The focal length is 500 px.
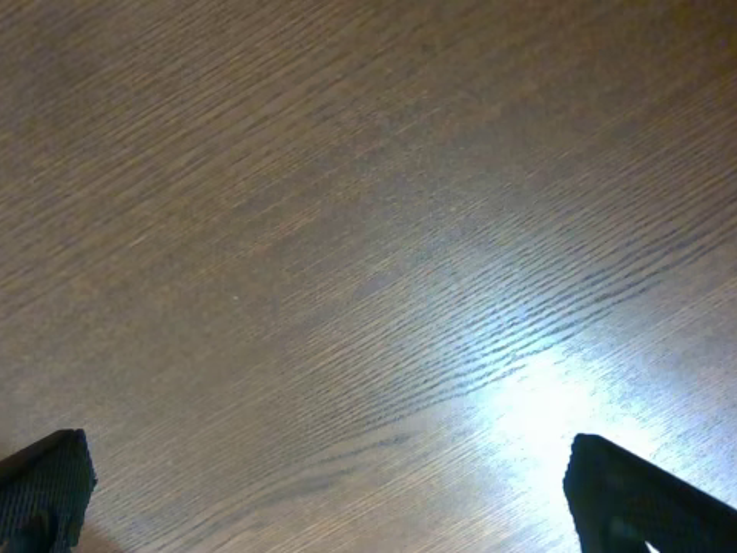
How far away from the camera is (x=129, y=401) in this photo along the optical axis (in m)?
0.24

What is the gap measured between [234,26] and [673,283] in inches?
10.73

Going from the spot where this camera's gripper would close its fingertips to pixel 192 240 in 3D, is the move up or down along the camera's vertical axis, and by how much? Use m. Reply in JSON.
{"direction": "up", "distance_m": 0.052}

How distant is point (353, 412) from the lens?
27.4cm

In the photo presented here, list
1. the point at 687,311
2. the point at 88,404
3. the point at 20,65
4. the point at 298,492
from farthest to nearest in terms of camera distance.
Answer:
the point at 687,311 > the point at 298,492 > the point at 88,404 > the point at 20,65

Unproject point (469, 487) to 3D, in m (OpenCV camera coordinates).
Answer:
(0.059, 0.126, 0.302)

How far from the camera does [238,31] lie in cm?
21.7

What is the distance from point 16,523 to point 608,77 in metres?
0.29

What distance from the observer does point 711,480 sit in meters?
0.34

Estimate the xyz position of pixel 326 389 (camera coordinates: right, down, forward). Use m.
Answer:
(-0.023, 0.061, 0.267)

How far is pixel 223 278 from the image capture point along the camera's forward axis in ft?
0.79

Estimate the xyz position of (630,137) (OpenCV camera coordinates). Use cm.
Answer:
(13.6, -7.3, 27.1)

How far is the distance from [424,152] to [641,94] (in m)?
0.12

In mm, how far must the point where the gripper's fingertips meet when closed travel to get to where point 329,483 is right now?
204

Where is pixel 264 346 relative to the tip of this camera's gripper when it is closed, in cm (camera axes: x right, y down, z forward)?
(-4.5, 0.2, 15.9)

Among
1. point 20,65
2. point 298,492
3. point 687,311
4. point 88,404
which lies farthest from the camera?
point 687,311

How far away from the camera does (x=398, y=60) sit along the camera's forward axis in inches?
9.26

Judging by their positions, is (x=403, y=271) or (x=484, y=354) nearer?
(x=403, y=271)

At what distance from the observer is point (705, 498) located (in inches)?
2.84

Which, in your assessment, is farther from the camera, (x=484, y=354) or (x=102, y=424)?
(x=484, y=354)

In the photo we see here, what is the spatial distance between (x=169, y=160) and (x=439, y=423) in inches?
7.90

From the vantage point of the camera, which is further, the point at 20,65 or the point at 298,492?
the point at 298,492

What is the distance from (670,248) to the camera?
0.960ft

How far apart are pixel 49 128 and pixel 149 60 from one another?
0.05 m

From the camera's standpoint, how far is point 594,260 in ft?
0.93

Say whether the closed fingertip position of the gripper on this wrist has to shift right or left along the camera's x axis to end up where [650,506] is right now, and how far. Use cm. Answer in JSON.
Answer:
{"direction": "right", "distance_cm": 4.9}

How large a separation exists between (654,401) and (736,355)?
2.25 inches
